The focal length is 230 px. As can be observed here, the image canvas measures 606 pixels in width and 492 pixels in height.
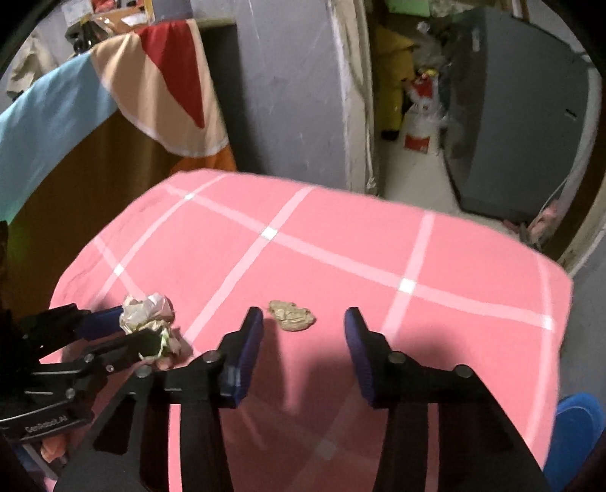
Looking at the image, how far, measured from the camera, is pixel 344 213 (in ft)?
0.584

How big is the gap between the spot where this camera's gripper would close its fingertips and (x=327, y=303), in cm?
1.7

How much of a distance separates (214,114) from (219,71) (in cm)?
18.9

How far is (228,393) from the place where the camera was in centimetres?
6.3

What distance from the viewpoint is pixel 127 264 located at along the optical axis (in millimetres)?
168

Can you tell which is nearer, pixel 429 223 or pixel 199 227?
pixel 429 223

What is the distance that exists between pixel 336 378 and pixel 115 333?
0.156 meters

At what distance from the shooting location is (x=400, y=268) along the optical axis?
14.0 cm

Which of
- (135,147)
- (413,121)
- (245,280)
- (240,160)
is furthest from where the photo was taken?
(413,121)

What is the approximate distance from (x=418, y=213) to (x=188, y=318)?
0.188 metres

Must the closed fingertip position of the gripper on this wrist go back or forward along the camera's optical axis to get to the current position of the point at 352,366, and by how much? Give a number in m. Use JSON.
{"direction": "back", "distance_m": 0.020}

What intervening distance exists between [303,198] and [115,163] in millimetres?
276

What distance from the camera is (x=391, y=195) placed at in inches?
37.28

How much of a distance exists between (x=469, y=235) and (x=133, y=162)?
0.407 meters

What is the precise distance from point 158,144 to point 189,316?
0.290m

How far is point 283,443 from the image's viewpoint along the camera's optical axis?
3.38 inches

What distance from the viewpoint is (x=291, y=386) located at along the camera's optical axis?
106 mm

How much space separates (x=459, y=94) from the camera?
654 millimetres

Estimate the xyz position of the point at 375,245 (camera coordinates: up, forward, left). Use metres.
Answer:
(0.005, 0.155, -0.051)

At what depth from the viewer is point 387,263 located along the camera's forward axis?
144mm

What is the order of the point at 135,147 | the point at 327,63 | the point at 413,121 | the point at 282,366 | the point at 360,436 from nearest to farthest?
the point at 360,436 < the point at 282,366 < the point at 135,147 < the point at 327,63 < the point at 413,121

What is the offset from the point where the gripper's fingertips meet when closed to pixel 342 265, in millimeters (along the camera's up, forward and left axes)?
(28, 20, -26)

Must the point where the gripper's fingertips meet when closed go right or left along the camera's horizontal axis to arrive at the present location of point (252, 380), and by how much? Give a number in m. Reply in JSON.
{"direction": "left", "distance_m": 0.027}

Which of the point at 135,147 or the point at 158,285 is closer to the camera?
the point at 158,285

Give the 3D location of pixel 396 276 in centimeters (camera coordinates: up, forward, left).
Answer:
(-1.5, 13.7, -6.0)

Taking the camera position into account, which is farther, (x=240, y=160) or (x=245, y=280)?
(x=240, y=160)

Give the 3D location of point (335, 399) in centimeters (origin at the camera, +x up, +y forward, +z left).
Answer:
(-7.3, 9.9, -1.7)
